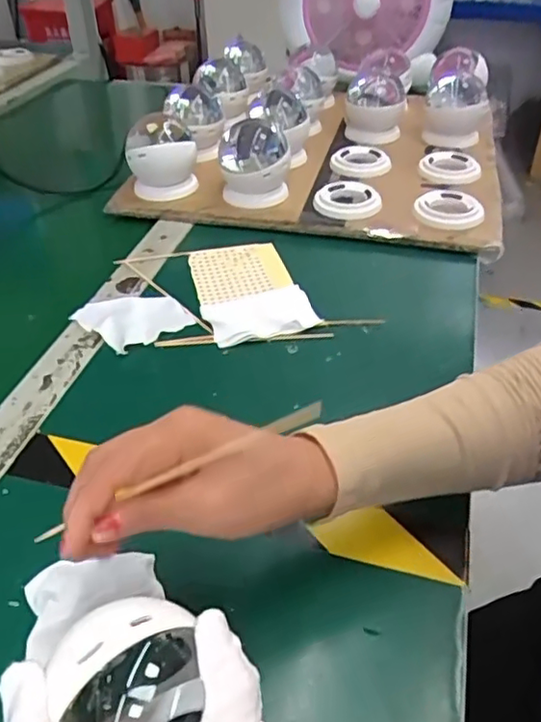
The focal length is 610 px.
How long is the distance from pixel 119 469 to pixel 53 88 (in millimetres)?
1185

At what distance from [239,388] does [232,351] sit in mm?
32

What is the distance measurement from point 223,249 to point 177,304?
0.358 feet

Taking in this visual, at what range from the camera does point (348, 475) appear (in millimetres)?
300

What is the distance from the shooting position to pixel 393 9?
100.0 centimetres

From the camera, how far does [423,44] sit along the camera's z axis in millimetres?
997

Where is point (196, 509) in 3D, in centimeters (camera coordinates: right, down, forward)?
(-3.2, 6.5, 26.9)

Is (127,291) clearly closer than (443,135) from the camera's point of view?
Yes

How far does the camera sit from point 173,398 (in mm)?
495

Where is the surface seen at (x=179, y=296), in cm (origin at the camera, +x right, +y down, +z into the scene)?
(-8.4, -5.9, 56.1)

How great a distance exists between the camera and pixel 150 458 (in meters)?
0.27

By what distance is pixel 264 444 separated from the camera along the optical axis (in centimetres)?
27.5

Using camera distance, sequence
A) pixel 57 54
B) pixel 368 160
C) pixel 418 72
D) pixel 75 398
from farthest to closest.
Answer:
pixel 57 54
pixel 418 72
pixel 368 160
pixel 75 398

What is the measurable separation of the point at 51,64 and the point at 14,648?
127.5 cm

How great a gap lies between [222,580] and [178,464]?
0.395ft

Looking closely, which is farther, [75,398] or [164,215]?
[164,215]

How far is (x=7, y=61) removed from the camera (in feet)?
4.10

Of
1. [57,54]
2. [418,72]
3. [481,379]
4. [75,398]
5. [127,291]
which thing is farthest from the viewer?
[57,54]

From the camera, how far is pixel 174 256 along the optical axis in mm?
622

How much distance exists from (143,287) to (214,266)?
0.240 feet

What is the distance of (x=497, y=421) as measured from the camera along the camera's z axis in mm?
346

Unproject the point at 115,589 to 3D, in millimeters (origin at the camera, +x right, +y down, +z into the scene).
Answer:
(-84, 124, 332)

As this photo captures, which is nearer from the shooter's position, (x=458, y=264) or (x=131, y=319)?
(x=131, y=319)
